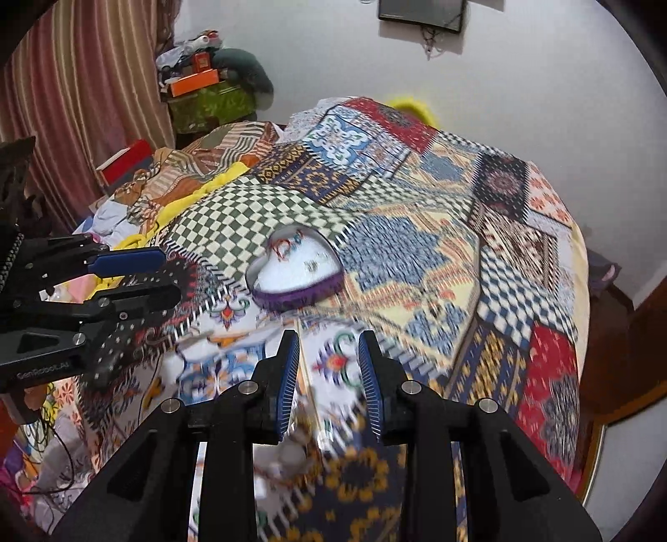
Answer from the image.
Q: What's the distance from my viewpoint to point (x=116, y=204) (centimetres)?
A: About 63.0 cm
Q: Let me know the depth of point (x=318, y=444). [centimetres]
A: About 15.2 cm
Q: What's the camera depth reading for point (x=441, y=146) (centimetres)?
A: About 59.1 cm
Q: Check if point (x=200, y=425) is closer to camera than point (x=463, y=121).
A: Yes
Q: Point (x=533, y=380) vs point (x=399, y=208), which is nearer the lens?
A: Point (x=533, y=380)
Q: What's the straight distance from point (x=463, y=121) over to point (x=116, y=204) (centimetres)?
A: About 153.6 cm
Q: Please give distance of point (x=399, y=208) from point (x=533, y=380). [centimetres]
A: About 29.0 cm
